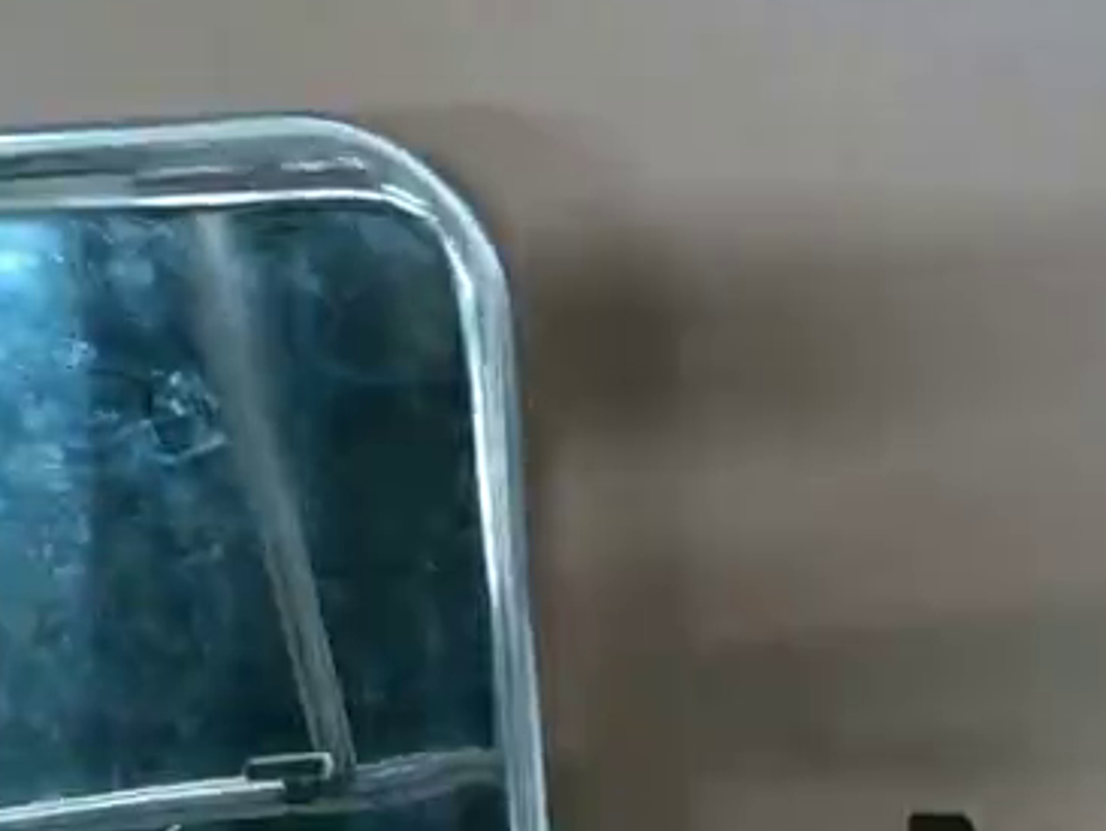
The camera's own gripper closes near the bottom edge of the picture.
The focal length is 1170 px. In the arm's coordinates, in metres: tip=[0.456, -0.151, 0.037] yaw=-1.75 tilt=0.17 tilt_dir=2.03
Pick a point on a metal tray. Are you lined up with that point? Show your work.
Metal tray: at (197, 361)
Where the gripper would land: (623, 713)
Error right in the image ≈ -0.064 m
Error up in the image ≈ 0.057 m
Image right, in the arm's axes = (cos(yaw), sin(yaw)) = (cos(-1.75), sin(-1.75)) = (-0.178, -0.984)
Image up, in the arm's axes = (-sin(yaw), cos(yaw)) = (0.984, -0.178)
Move = error right × image right + error up × image up = -0.064 × (-0.178, -0.984) + 0.057 × (0.984, -0.178) = (0.067, 0.053) m
New position = tip + move = (0.456, -0.151) + (0.067, 0.053) = (0.523, -0.098) m
Distance to move = √(0.067² + 0.053²) = 0.085 m
Lined up (within 0.02 m)? 0.085 ≥ 0.02, so no
